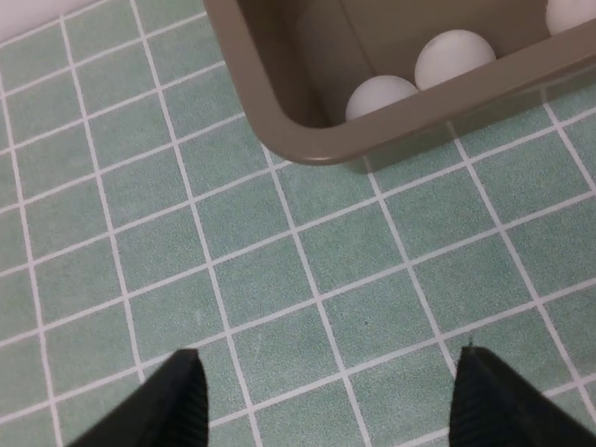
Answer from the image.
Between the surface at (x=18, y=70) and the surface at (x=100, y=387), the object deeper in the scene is the surface at (x=18, y=70).
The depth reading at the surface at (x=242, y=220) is 13.2 in.
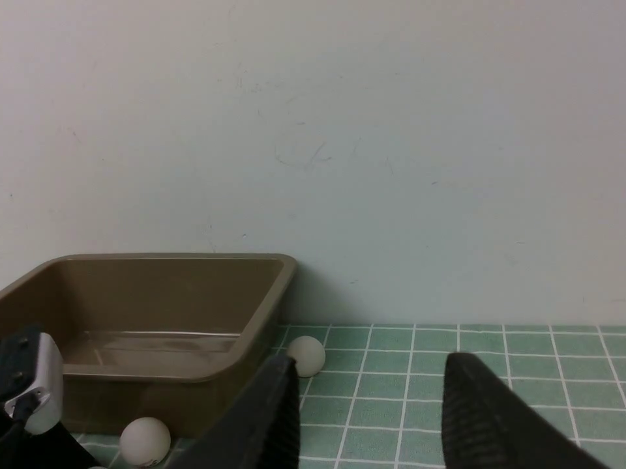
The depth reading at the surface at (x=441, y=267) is 25.3 in.
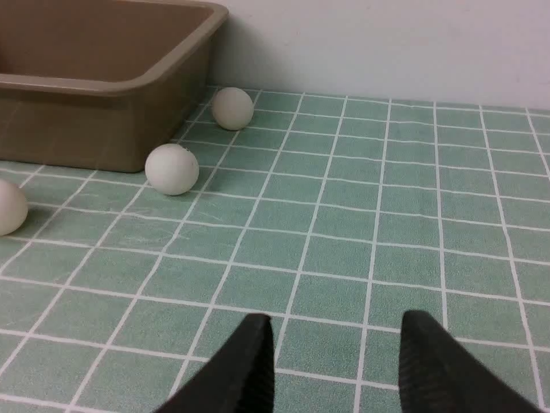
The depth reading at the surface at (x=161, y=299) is 13.3 in.
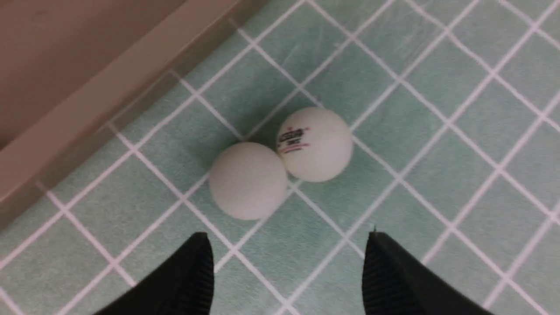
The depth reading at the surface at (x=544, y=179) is 9.3 in.
